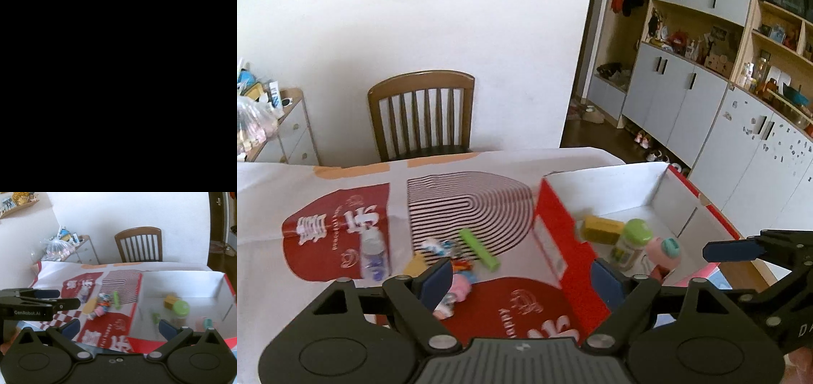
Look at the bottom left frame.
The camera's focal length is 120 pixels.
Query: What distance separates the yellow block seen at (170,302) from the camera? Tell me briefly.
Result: 34.3 cm, roughly.
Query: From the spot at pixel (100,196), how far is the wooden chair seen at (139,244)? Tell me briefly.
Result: Straight line: 64.5 cm.
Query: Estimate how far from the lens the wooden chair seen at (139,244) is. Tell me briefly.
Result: The wooden chair seen at (139,244) sits about 118.3 cm away.
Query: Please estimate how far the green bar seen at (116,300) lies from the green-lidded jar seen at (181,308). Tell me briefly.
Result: Around 23.3 cm, point to point.
